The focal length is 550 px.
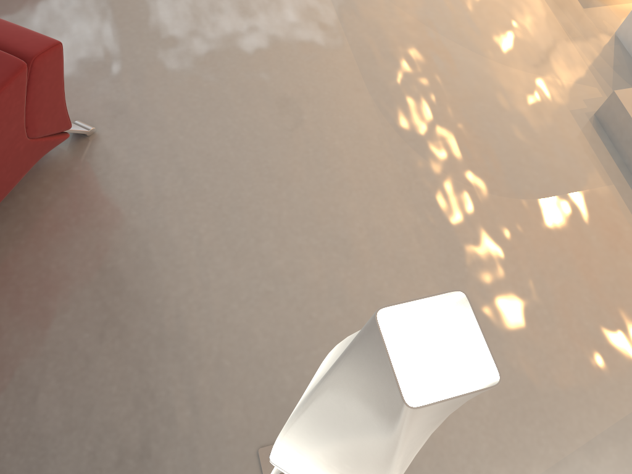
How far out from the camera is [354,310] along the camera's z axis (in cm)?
249

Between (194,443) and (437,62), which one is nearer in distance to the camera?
(194,443)

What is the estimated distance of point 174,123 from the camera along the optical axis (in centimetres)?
287

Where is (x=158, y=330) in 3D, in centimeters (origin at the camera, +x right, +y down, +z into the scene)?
(-67, 40, 235)

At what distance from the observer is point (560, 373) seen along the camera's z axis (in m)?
2.46

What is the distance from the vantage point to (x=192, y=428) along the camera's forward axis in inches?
86.0

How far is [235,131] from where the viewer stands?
2.89m

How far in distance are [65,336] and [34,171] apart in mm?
865

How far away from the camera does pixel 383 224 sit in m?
2.72

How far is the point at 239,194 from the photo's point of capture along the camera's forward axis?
2708 millimetres

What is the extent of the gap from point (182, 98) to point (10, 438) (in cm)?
180

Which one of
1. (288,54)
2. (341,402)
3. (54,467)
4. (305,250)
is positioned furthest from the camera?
(288,54)

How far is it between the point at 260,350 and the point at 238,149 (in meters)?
1.07

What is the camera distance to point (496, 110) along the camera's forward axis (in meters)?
3.15

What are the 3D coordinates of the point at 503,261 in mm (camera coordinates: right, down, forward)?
(925, 120, 2693)

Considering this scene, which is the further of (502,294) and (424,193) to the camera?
(424,193)

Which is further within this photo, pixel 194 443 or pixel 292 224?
pixel 292 224

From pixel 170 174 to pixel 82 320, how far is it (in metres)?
0.82

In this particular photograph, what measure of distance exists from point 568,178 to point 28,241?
275 centimetres

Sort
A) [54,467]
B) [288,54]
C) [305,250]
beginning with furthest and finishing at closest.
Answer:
[288,54] > [305,250] > [54,467]

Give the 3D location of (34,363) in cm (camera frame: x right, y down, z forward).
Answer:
(-115, 52, 223)

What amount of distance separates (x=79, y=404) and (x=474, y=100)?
8.40ft

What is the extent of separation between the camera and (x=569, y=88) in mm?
3299
